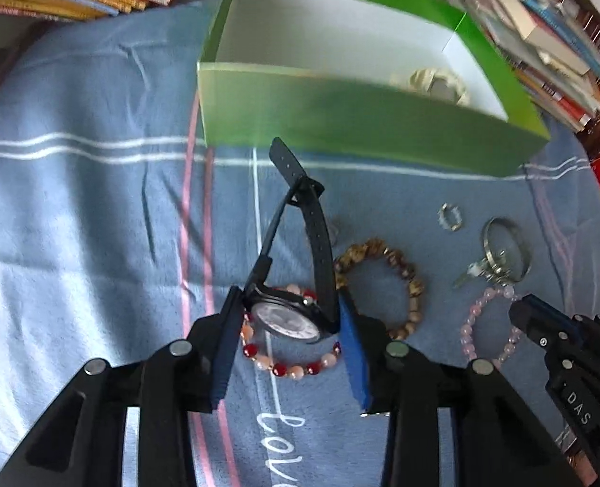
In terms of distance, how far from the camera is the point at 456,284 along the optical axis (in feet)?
0.62

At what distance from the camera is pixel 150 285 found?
5.94 inches

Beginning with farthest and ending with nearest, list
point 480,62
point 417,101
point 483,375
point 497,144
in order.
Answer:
point 480,62
point 497,144
point 417,101
point 483,375

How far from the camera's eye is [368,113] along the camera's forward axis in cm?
15.8

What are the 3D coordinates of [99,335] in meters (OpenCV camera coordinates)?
(-0.114, 0.056, 0.134)

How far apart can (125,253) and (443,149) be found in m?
0.23

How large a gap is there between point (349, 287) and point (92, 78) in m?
0.28

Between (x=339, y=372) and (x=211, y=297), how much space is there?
0.09 m

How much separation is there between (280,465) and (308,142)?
0.20 metres

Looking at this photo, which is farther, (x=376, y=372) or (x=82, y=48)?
(x=82, y=48)

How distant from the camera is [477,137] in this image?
175 mm

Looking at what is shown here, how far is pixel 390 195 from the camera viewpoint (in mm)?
201

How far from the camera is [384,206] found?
19.7 cm

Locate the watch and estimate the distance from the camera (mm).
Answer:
(285, 319), 114 mm

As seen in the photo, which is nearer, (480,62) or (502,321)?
(502,321)

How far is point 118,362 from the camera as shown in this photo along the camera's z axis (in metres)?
0.13

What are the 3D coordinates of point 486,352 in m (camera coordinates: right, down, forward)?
(0.140, 0.085, 0.177)

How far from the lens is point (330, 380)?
0.15 metres

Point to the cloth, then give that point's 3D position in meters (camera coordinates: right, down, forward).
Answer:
[50,227], at (-0.168, -0.007, 0.143)
